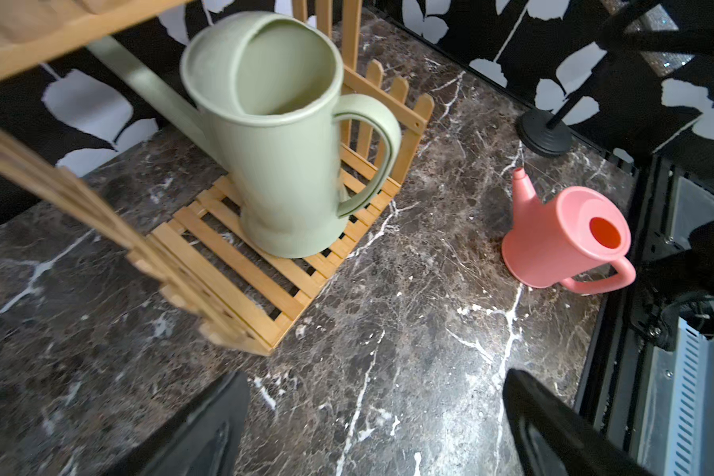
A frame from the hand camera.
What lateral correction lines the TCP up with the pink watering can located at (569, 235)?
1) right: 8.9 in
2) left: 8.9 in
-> 1)
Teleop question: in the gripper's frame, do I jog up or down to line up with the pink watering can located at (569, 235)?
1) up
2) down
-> 2)
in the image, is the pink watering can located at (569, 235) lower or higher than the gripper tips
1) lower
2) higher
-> 2)
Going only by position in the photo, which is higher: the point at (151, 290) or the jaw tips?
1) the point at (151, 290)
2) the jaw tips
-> 1)
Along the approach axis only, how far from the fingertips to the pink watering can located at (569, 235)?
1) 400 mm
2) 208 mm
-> 2)
